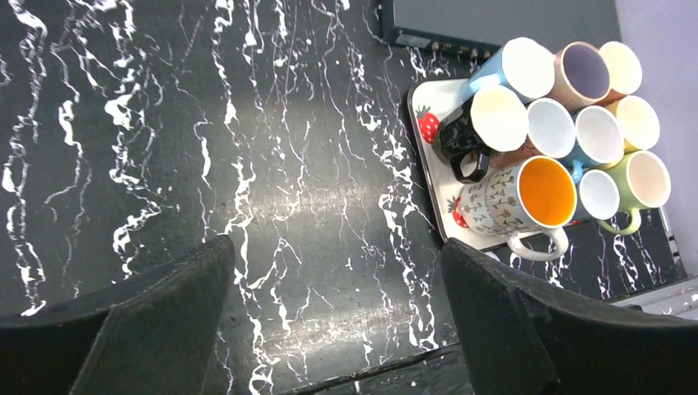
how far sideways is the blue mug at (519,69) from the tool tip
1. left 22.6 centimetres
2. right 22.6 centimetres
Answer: 2.
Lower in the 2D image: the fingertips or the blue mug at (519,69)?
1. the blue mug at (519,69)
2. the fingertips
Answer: 2.
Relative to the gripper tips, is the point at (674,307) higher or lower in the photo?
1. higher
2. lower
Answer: 2.
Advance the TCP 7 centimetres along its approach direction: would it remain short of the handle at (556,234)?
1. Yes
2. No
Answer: 1.
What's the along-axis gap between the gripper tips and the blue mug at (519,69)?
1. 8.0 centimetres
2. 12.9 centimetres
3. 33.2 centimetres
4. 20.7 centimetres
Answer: 3.
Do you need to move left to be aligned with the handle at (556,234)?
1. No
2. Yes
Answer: 1.
